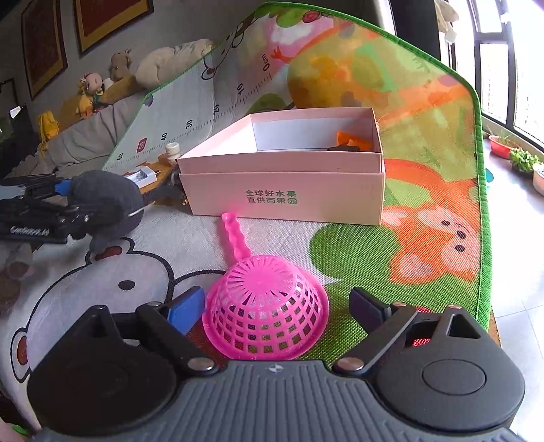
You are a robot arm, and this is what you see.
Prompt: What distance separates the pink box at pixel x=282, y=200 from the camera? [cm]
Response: Maybe 22.8 centimeters.

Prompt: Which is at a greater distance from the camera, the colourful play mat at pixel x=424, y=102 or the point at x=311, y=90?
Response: It would be the point at x=311, y=90.

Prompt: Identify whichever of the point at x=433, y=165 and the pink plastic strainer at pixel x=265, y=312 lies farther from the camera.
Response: Looks like the point at x=433, y=165.

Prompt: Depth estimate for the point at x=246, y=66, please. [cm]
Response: Roughly 53.7 centimeters.

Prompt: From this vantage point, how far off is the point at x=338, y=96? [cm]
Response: 40.3 centimeters from the camera.

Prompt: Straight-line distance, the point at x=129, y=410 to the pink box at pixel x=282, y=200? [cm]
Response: My estimate is 20.6 centimeters.

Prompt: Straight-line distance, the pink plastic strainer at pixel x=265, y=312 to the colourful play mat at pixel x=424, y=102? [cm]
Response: Around 41.1 centimeters, point to point.

